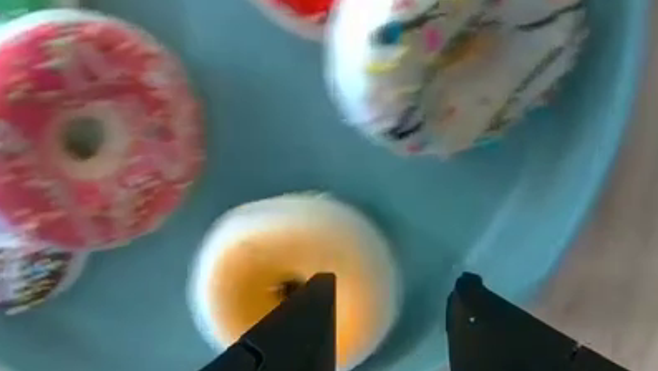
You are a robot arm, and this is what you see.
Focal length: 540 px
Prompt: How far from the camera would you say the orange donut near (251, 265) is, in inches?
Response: Estimated at 4.5 in.

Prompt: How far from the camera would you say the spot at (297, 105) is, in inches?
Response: Estimated at 5.0 in.

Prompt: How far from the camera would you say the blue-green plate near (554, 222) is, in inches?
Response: Estimated at 4.8 in.

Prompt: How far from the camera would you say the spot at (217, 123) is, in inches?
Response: Estimated at 5.1 in.

